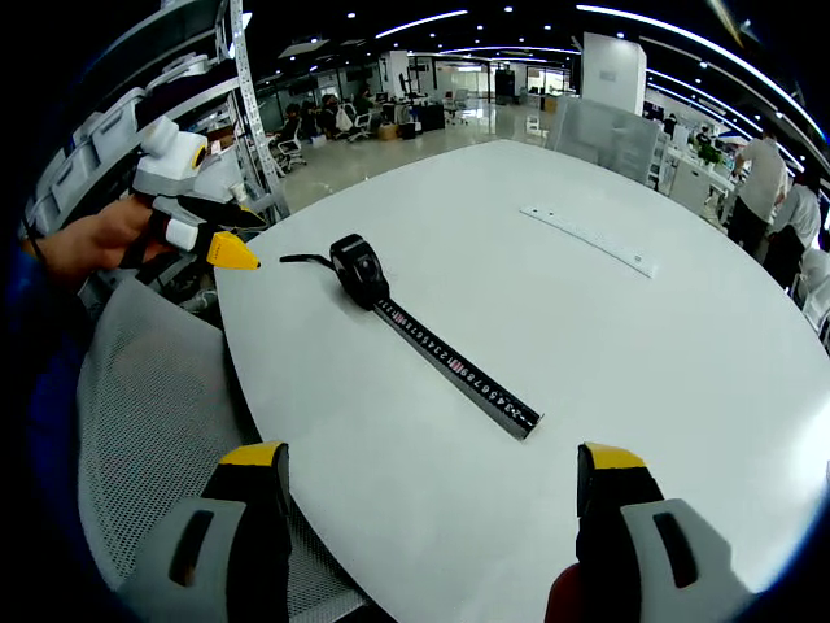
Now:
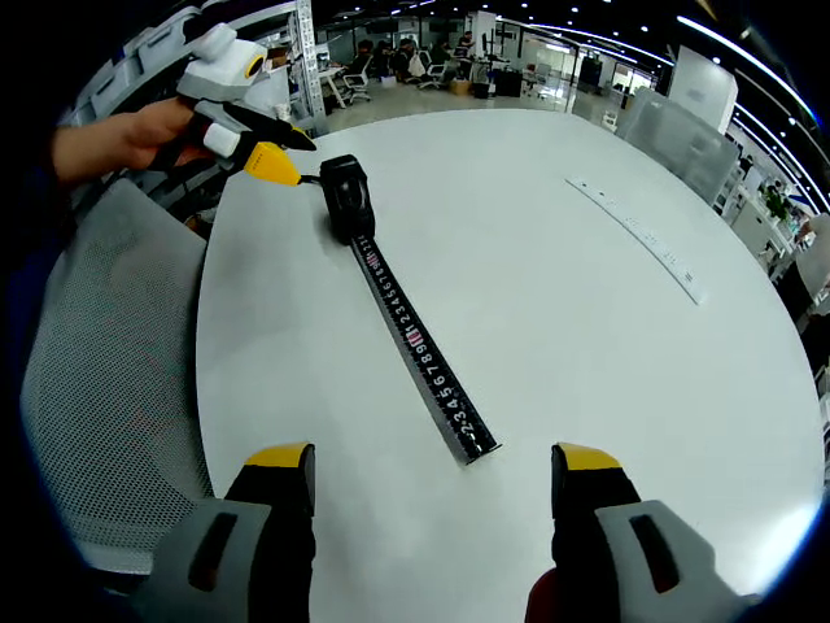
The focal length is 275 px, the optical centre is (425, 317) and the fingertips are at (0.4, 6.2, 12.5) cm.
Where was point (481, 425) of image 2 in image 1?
[525, 407]
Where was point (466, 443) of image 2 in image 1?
[521, 423]
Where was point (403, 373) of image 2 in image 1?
[456, 393]
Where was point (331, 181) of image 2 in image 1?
[348, 261]
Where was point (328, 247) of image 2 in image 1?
[354, 315]
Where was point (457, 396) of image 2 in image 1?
[501, 395]
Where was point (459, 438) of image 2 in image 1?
[515, 421]
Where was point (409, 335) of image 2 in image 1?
[451, 365]
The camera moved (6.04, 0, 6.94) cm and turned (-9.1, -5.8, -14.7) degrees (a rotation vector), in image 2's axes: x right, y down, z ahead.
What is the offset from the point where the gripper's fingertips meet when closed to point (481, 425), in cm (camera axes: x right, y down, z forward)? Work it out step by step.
Same point in image 1: (525, 407)
Lens distortion: too large to triangulate
Depth by eye ~ 16.8 cm
Right of the camera ~ 3.7 cm
Down from the camera ~ 7.0 cm
From the fingertips = (right, down, depth) - fingertips = (3.7, 7.0, 16.8) - (0.4, 6.2, 12.5) = (3.3, 0.8, 4.3) cm
Between the fingers? no
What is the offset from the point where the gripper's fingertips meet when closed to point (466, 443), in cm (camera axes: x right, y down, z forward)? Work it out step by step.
Same point in image 1: (521, 423)
Lens distortion: too large to triangulate
Depth by eye ~ 16.2 cm
Right of the camera ~ 2.6 cm
Down from the camera ~ 8.0 cm
From the fingertips = (right, down, depth) - fingertips = (2.6, 8.0, 16.2) - (0.4, 6.2, 12.5) = (2.2, 1.8, 3.7) cm
Between the fingers? no
